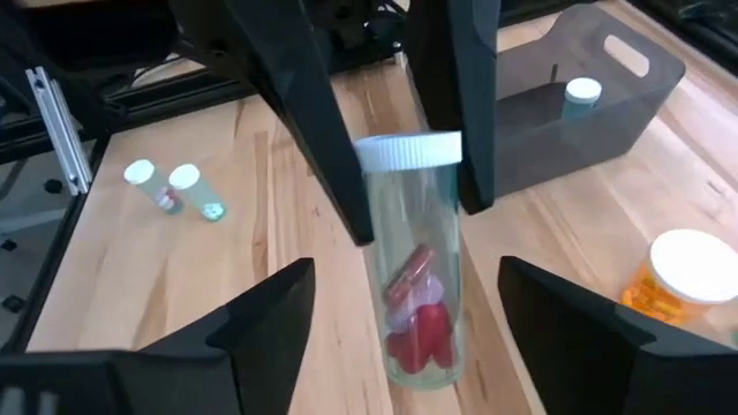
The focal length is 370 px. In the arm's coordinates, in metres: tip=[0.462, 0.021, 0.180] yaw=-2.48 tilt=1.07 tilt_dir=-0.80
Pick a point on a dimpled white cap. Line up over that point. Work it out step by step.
Dimpled white cap: at (582, 92)
Going straight down, the gripper lands at: (414, 270)
Gap right in the picture ≈ 0.140 m
Gap up in the picture ≈ 0.213 m
Picture right, in the arm's axes = (cos(yaw), sin(yaw)) = (cos(-2.48), sin(-2.48)) = (-0.789, -0.614)
Picture up, in the arm's axes = (-sin(yaw), cos(yaw)) = (0.614, -0.789)
Move = gap right · picture right + gap up · picture up = 0.140 · (-0.789, -0.614) + 0.213 · (0.614, -0.789) = (0.020, -0.254) m
New position = tip + move = (0.462, 0.021) + (0.020, -0.254) = (0.482, -0.233) m
Length of the move = √(0.020² + (-0.254)²) = 0.255 m
Lined up before moving (within 0.02 m)? 0.255 ≥ 0.02, so no
